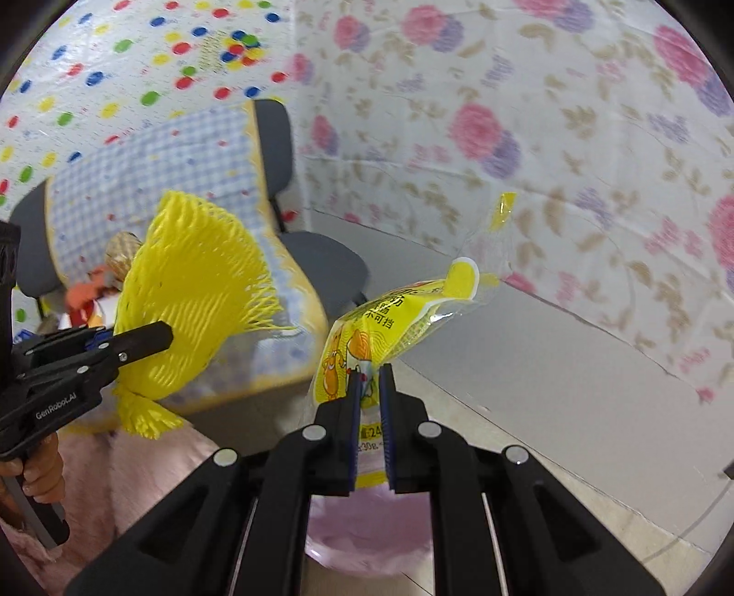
Looking at this photo, what's the depth of point [574, 302]? Give it in cm. Return JSON.
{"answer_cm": 40.0}
How far would I have to move to get from point [508, 168] to point [574, 302] in a straight line? Give it in cm. Return JSON.
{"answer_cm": 25.9}
closer one? point [166, 315] / point [572, 372]
Return JSON.
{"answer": "point [166, 315]"}
Which has the larger distance to the camera, point [214, 117] or point [586, 332]? Return JSON.
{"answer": "point [214, 117]"}
What depth does the camera see point [508, 168] at? Give it in cm. Return JSON.
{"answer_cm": 39.8}
What's the 3D distance point [166, 315] to point [214, 117]? Give it in cm. Return JSON.
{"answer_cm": 59.8}
From where this photo was taken, how far away is point [557, 224]? Give it in cm. Return JSON.
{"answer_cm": 37.5}
